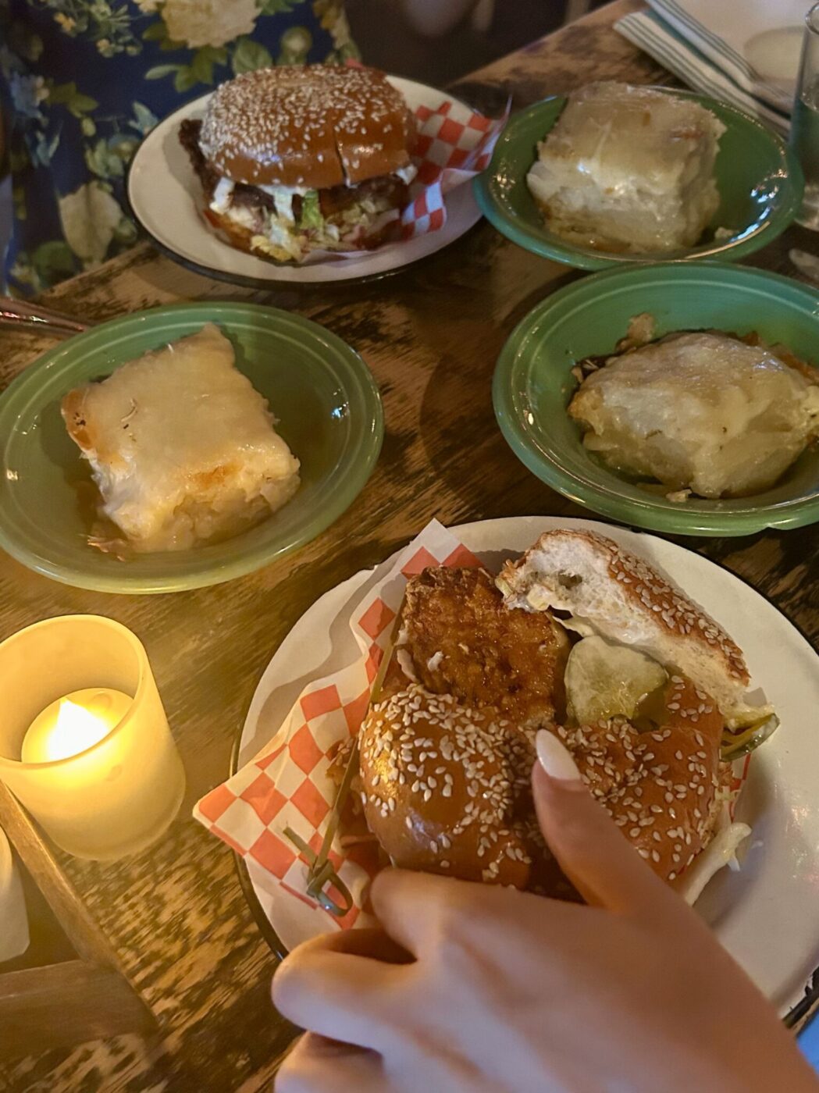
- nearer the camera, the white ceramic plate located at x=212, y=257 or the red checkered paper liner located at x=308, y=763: The red checkered paper liner
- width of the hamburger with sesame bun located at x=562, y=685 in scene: 0.13 metres
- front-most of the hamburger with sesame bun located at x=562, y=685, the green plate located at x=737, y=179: The hamburger with sesame bun
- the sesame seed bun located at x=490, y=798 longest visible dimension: 0.12 metres
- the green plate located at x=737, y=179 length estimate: 0.17 metres
